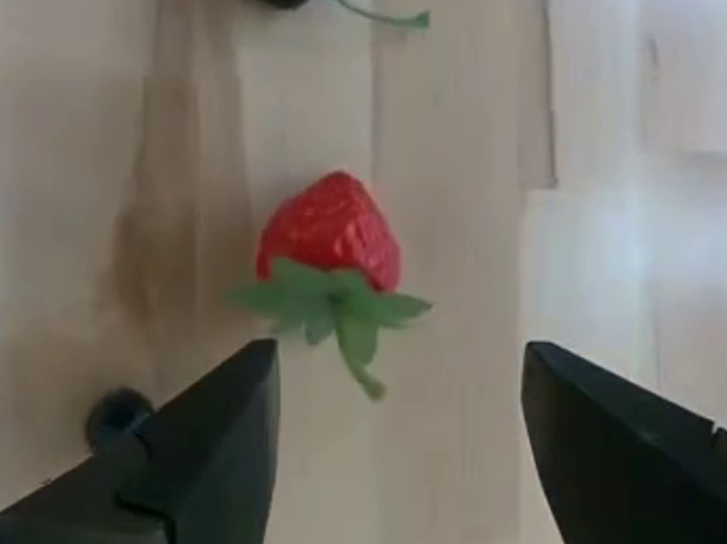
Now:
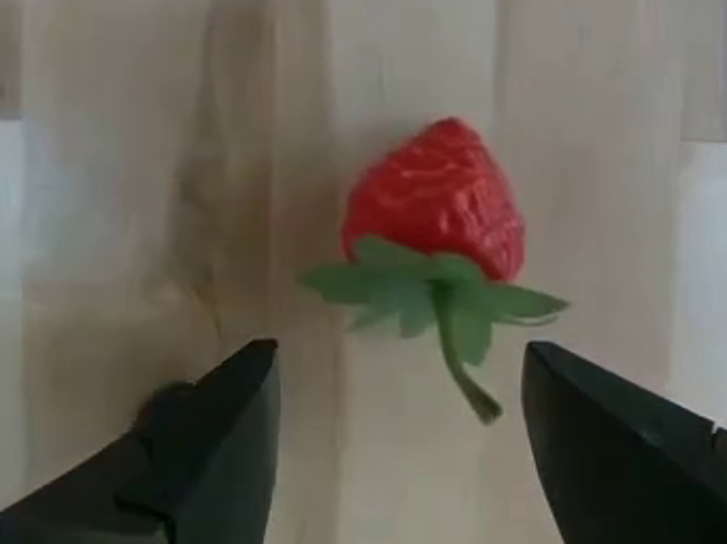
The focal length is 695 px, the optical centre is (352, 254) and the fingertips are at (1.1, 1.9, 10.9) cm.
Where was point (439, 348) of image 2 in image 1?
[338, 349]
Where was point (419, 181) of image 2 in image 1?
[318, 217]
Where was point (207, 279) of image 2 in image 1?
[143, 302]
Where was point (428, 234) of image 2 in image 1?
[327, 256]
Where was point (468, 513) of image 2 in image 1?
[369, 489]
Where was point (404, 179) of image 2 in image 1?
[306, 216]
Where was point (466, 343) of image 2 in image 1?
[357, 344]
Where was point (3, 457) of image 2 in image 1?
out of view
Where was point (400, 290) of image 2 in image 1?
[305, 303]
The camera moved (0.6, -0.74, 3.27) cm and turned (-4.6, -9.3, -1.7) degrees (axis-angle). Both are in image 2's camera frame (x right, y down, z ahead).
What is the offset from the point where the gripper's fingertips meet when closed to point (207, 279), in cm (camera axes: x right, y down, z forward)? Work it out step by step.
In image 1: (143, 302)
Lens distortion: small
With the camera's turn undone = (143, 302) rotated by (4.6, 9.3, 1.7) degrees = (261, 241)
Parallax in x = 261 - 207 = 54 px
Pixels from centre = 261 - 352 = -91 px
Depth = (focal length · move right - pixels from centre · move ahead) / parallax = (695 · 0.6 - (-91) · 3.27) / 54 = (417 - (-297.57)) / 54 = 714.57 / 54 = 13.2 cm
Right of the camera = (x - centre x) · depth / focal length = (207 - 352) · 13.2 / 695 = -2.8 cm
Down from the camera = (y - centre y) · depth / focal length = (279 - 254) · 13.2 / 695 = 0.5 cm
From the fingertips = (right, down, depth) - fingertips = (-2.8, 0.5, 13.2) - (1.1, 1.9, 10.9) = (-3.9, -1.4, 2.3) cm
Between the fingers? no
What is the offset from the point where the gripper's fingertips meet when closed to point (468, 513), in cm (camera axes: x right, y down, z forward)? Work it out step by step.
In image 1: (369, 489)
Lens distortion: small
With the camera's turn undone = (369, 489) rotated by (4.6, 9.3, 1.7) degrees = (475, 434)
Parallax in y = 434 - 513 = -79 px
Pixels from centre = 434 - 254 = 180 px
Depth = (focal length · move down - pixels from centre · move ahead) / parallax = (695 · (-0.74) - 180 · 3.27) / (-79) = (-514.3 - 588.6) / (-79) = -1102.9 / (-79) = 14.0 cm
Right of the camera = (x - centre x) · depth / focal length = (468 - 352) · 14.0 / 695 = 2.3 cm
Down from the camera = (y - centre y) · depth / focal length = (513 - 254) · 14.0 / 695 = 5.2 cm
From the fingertips = (right, down, depth) - fingertips = (2.3, 5.2, 14.0) - (1.1, 1.9, 10.9) = (1.2, 3.3, 3.1) cm
Between the fingers? no
